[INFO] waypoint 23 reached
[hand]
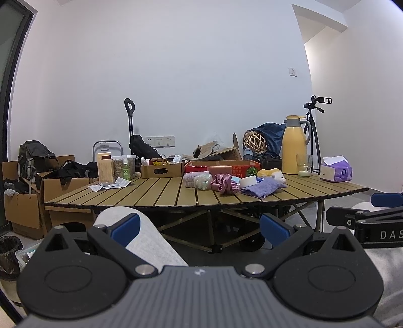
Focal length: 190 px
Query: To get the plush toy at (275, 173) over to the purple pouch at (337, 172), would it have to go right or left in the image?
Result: right
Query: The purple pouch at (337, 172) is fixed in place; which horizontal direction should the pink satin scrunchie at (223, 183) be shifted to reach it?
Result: right
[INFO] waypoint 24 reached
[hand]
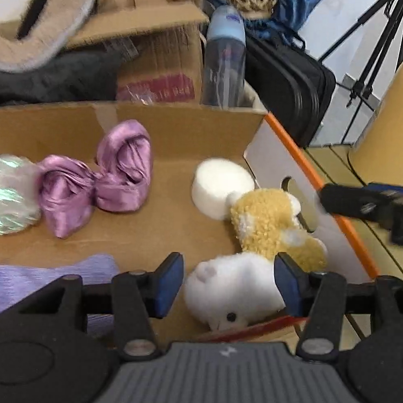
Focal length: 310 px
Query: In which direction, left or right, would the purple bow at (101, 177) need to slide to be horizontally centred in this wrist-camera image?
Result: right
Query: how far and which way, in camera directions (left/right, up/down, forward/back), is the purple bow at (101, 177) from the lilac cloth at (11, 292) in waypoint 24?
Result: right 17 mm / up 69 mm / forward 110 mm
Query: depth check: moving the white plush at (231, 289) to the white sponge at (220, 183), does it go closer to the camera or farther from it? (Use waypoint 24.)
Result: farther
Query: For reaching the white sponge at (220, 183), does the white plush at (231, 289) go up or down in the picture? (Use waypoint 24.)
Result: up
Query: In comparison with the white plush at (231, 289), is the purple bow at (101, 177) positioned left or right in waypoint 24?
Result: left
